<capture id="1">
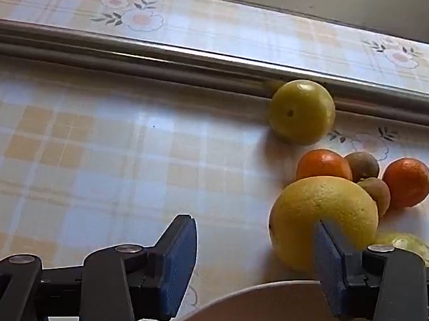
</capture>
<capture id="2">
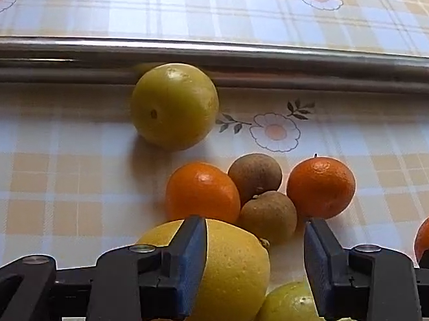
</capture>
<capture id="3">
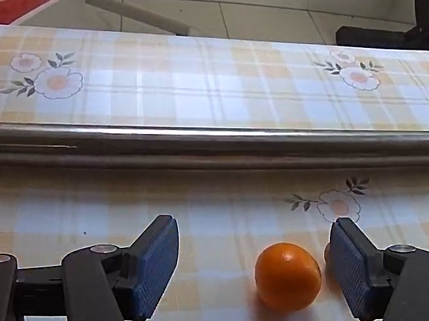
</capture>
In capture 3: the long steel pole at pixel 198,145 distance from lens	30.4 centimetres.
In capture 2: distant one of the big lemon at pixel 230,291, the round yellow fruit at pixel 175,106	The round yellow fruit.
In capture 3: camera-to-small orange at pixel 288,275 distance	24.0 centimetres.
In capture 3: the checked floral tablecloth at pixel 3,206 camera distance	26.1 centimetres.
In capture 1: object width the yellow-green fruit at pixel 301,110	4.6 centimetres.
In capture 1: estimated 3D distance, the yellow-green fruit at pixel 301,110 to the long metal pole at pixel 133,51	13.1 centimetres.
